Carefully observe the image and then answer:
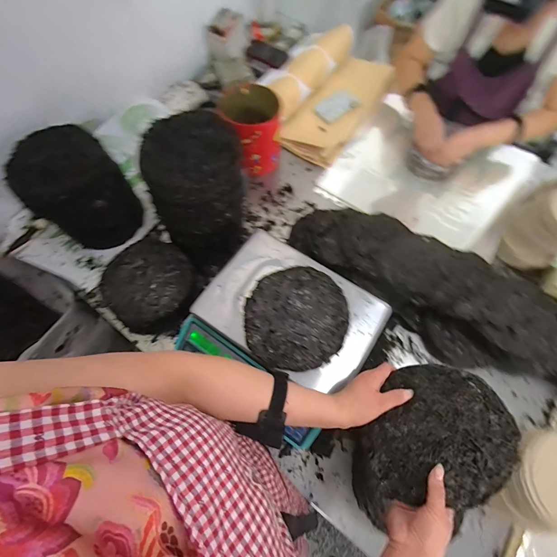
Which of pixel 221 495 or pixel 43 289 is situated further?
pixel 43 289

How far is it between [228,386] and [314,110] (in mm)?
894

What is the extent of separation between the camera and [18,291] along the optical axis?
909mm

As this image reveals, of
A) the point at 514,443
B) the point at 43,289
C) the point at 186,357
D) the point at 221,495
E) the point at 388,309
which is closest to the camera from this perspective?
the point at 221,495

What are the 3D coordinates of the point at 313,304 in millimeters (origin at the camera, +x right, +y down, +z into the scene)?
(67, 51, 582)

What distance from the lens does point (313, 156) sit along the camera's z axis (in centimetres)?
94.3

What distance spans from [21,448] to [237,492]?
158 millimetres

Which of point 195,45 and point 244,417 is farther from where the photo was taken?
point 195,45

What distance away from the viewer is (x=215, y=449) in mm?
260

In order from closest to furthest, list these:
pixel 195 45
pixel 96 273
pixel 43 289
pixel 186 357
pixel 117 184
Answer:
pixel 186 357, pixel 117 184, pixel 96 273, pixel 43 289, pixel 195 45

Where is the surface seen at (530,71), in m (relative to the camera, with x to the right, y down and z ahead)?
(0.653, -0.537, 0.779)

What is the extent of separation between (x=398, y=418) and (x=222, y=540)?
0.985 feet

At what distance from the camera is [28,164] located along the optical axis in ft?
2.160

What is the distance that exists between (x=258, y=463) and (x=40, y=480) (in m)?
0.317

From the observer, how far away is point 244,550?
0.221m

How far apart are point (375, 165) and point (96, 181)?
3.114 ft

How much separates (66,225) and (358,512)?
2.999 ft

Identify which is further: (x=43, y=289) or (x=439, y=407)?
(x=43, y=289)

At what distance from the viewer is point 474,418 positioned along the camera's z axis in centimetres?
42.2

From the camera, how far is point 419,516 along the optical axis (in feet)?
1.274

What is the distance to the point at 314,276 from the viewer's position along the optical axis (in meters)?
0.603

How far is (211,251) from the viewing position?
2.575ft

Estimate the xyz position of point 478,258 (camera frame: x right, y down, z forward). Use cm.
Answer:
(50.1, -4.9, 75.4)
